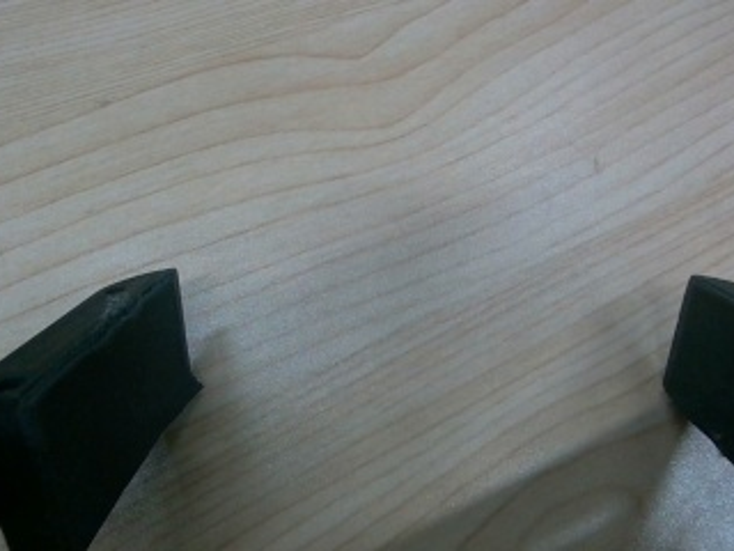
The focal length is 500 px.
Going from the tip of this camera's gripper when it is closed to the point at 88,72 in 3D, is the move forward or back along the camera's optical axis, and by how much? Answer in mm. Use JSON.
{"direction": "forward", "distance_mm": 19}

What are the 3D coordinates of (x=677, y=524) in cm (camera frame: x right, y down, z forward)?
(5.4, 4.4, 8.5)

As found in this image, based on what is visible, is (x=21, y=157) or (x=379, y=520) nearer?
(x=379, y=520)

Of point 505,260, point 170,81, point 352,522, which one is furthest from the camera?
point 170,81

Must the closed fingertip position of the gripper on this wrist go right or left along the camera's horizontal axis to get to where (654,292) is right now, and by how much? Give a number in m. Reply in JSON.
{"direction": "right", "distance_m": 0.048}

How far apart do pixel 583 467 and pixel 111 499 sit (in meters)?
0.08

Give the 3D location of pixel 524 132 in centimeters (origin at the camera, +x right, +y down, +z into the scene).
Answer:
(3.9, -3.5, 12.1)

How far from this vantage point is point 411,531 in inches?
3.37

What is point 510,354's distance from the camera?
0.322 ft

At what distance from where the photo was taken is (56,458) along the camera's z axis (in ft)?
0.19

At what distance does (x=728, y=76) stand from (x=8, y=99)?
0.19 metres

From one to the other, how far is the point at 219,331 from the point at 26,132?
0.246 ft

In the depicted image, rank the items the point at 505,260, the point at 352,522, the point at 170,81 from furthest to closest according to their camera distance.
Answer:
the point at 170,81
the point at 505,260
the point at 352,522

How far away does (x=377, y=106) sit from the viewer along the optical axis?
0.12 metres

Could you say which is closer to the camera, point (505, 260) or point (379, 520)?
point (379, 520)

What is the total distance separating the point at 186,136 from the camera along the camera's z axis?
123 mm

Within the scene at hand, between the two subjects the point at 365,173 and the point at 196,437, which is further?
the point at 365,173

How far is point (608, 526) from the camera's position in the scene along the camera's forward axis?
8.5cm

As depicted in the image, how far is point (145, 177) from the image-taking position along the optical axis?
11.8 cm

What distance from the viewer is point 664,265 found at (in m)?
0.10

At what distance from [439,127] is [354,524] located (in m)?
0.09

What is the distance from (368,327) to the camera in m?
0.10

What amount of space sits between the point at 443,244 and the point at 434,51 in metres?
0.06

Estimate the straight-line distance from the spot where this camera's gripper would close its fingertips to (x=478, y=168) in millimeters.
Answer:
36

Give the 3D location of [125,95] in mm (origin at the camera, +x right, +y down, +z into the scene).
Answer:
(-62, -46, 129)

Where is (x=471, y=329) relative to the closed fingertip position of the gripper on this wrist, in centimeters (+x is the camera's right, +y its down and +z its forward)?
(0.8, 0.3, -1.3)
